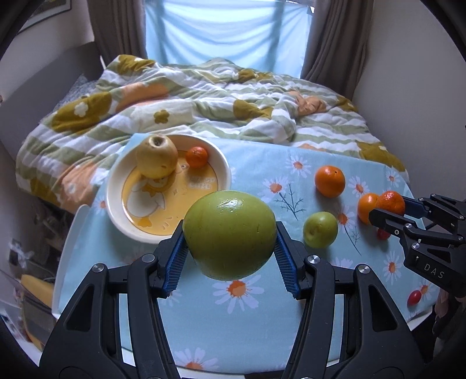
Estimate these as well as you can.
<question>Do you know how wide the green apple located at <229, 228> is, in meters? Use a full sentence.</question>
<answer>For the green apple located at <229, 228>, the width is 0.049 m.</answer>
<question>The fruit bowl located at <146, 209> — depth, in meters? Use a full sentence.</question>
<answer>The depth of the fruit bowl located at <146, 209> is 0.247 m.</answer>
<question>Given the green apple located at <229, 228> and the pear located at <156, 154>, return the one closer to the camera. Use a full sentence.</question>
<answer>Measured from the camera, the closer of the green apple located at <229, 228> and the pear located at <156, 154> is the green apple.</answer>
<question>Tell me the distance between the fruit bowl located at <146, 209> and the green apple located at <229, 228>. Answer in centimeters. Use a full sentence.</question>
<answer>The Euclidean distance from the fruit bowl located at <146, 209> to the green apple located at <229, 228> measures 21.0 cm.</answer>
